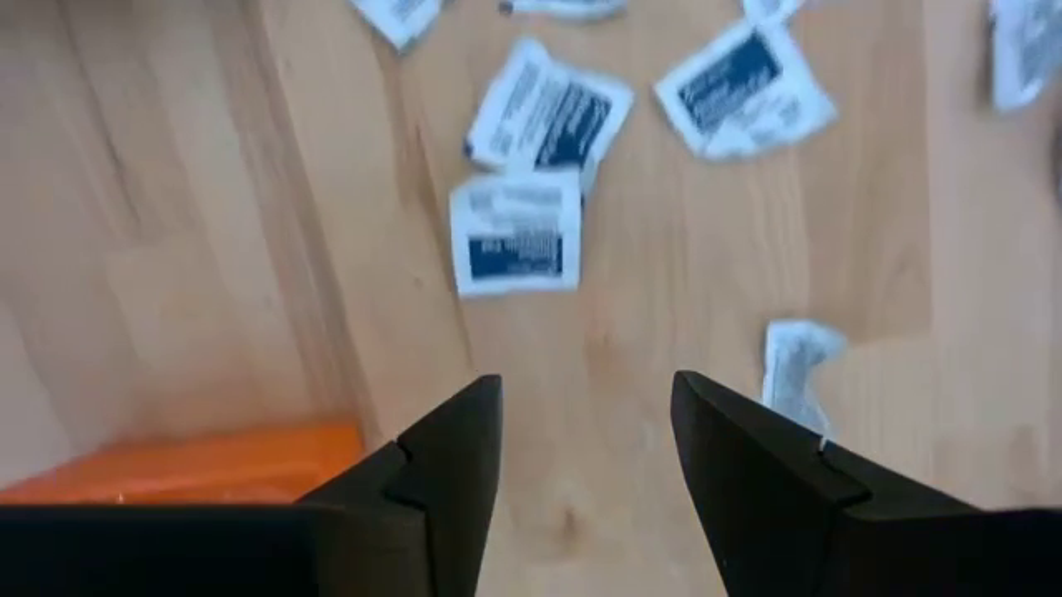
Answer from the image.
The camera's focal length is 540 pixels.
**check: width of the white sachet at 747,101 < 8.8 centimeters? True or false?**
true

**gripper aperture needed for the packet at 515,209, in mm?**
about 50 millimeters

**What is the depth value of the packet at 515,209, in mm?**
about 208 millimeters

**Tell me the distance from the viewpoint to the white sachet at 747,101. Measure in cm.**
about 20 centimeters

